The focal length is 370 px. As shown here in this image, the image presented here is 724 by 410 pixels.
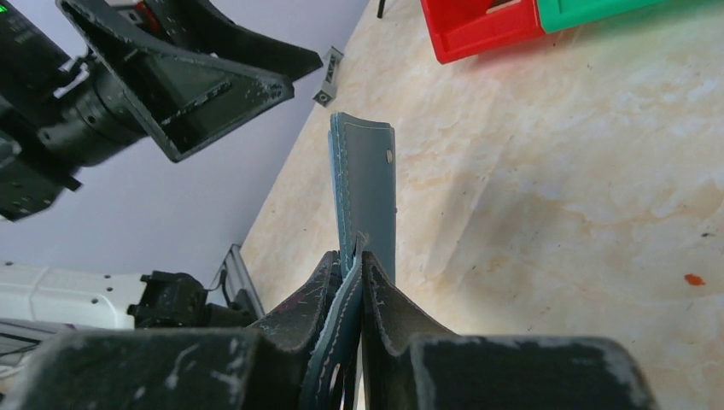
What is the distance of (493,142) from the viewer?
0.303 meters

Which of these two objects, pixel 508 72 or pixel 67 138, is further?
pixel 508 72

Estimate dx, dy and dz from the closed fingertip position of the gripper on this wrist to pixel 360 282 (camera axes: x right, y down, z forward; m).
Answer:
(0.004, 0.001, -0.041)

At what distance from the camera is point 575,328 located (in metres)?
0.195

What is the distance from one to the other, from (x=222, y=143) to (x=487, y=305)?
2.138 feet

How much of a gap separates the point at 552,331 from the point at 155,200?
73.7cm

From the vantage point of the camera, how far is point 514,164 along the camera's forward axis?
0.905ft

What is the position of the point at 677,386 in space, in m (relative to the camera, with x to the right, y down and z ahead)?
(0.133, 0.076, 0.154)

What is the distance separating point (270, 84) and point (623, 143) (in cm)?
21.1

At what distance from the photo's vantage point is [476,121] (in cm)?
33.0

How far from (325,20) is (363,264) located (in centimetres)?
77.6

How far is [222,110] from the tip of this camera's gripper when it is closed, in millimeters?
139

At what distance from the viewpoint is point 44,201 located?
0.998 feet

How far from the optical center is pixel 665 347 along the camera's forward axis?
162mm

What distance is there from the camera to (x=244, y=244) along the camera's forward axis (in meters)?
0.751

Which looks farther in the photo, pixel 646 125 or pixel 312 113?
pixel 312 113

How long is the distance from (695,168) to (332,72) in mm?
629

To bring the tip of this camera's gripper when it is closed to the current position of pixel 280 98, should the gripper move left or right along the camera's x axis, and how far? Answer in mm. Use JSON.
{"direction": "left", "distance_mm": 45}

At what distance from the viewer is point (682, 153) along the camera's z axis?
0.617 ft

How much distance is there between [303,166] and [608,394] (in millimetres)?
647

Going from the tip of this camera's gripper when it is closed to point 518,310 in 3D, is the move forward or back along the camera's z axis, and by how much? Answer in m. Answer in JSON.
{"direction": "forward", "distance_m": 0.076}

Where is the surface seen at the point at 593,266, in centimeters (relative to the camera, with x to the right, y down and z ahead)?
(12.7, 3.2, 20.1)

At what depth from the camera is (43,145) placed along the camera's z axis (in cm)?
28.3

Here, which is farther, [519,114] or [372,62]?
[372,62]

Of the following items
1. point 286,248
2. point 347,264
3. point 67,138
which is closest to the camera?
point 347,264

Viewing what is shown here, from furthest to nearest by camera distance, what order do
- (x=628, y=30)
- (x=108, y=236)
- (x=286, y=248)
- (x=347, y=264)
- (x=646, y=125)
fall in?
(x=108, y=236)
(x=286, y=248)
(x=628, y=30)
(x=646, y=125)
(x=347, y=264)

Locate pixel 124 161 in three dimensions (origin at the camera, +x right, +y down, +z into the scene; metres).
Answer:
(-0.445, -0.087, 0.685)
